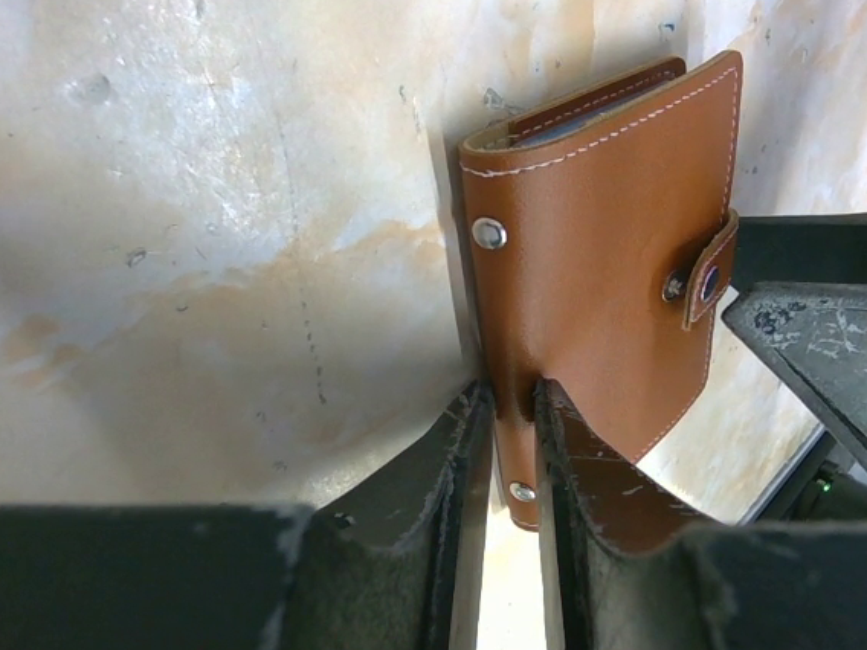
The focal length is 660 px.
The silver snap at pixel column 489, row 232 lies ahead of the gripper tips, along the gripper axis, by 0.009 m.
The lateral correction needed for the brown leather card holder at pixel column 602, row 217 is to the right.
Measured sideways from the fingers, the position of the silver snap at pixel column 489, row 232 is 0.003 m left.
